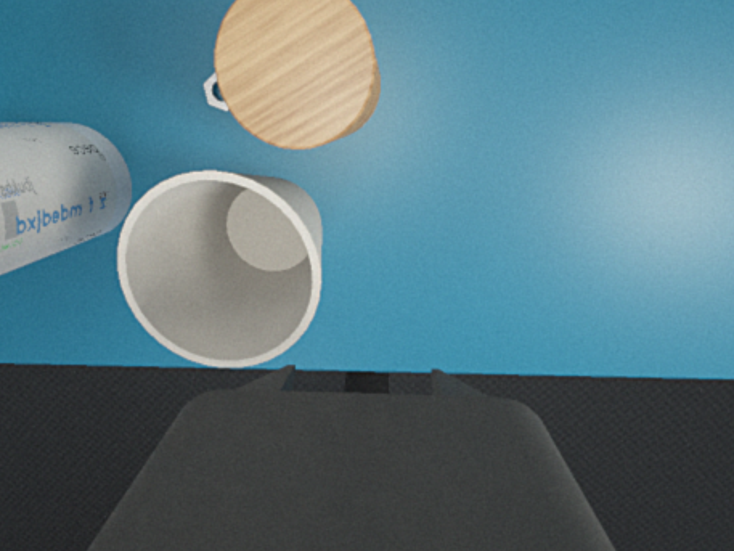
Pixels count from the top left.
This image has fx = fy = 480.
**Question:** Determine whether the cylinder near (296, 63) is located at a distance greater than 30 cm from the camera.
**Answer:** No.

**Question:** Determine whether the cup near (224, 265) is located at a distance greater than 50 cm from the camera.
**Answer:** No.

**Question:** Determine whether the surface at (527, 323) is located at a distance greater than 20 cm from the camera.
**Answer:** Yes.

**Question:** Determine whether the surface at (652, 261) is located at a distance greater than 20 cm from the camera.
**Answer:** Yes.

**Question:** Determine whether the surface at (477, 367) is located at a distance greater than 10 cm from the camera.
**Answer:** Yes.

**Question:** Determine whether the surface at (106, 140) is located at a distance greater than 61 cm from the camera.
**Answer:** No.

